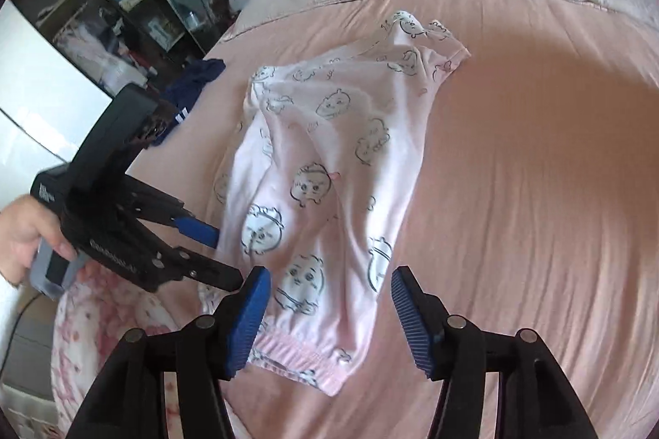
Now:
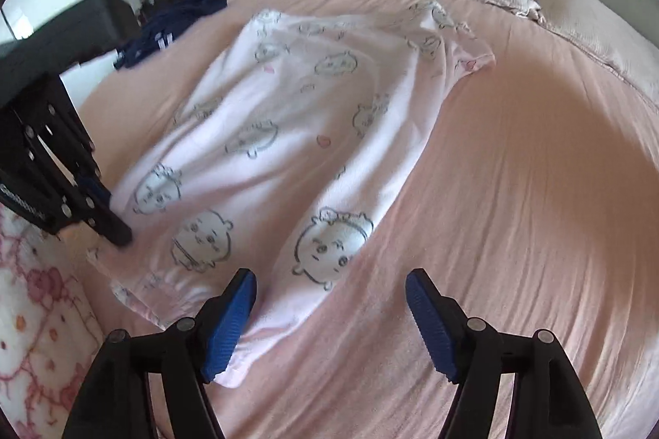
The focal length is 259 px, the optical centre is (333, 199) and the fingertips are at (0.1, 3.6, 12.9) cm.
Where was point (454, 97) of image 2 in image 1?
[440, 102]
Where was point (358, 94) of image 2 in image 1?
[356, 127]
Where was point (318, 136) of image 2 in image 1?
[331, 173]
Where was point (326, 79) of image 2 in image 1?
[328, 120]
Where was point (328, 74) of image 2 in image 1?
[328, 115]
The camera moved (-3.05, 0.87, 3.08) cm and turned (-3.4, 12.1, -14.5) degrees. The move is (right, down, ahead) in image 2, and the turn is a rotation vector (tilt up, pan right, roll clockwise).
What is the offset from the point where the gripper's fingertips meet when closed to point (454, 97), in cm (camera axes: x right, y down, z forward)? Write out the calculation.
In image 1: (440, 102)
Lens distortion: large, but it mostly cancels out here
With the camera's turn undone = (440, 102) rotated by (3.4, -12.1, 14.5) degrees = (403, 114)
Parallax in x = 403 − 454 = -51 px
Pixels from centre = 403 − 333 = 70 px
Depth = (focal length × move right − pixels from centre × move ahead) ÷ parallax = (259 × (-3.05) − 70 × 3.08) ÷ (-51) = (-789.95 − 215.6) ÷ (-51) = -1005.55 ÷ (-51) = 19.7 cm
Right of the camera ≈ 10.7 cm
Down from the camera ≈ -9.0 cm
From the fingertips = (right, down, depth) − fingertips = (10.7, -9.0, 19.7) − (0.1, 3.6, 12.9) = (10.6, -12.6, 6.8) cm
Would the fingertips close on that exact spot? no
